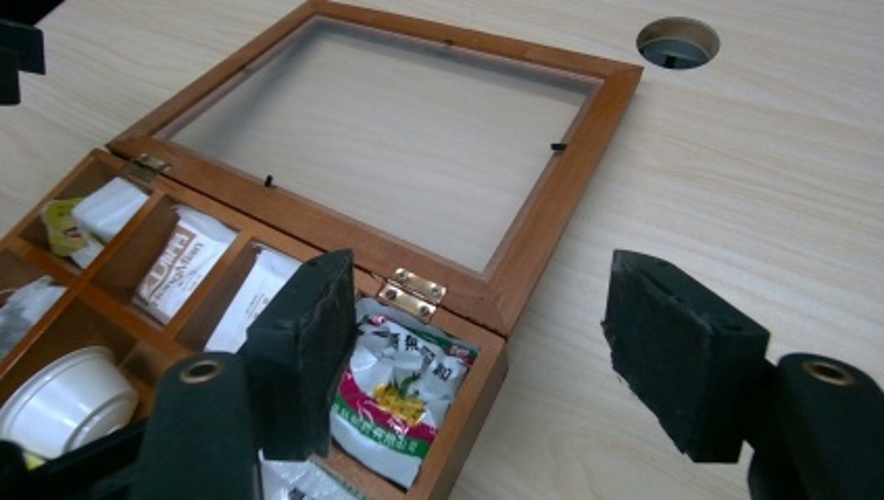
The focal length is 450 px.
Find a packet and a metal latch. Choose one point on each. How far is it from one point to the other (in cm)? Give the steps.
Packet: at (403, 378), depth ≈ 17.6 cm
Metal latch: at (413, 292), depth ≈ 18.5 cm
Difference in the image plane ≈ 3.3 cm
Depth difference = 18.5 - 17.6 = 0.9 cm
Distance = sqrt(difference in the image plane^2 + depth difference^2) = sqrt(3.3^2 + 0.9^2) = 3.4 cm
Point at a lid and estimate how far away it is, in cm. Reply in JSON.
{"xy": [401, 134], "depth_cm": 29.4}
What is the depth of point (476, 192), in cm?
26.4
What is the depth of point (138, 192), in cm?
24.9
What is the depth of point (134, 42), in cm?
39.2
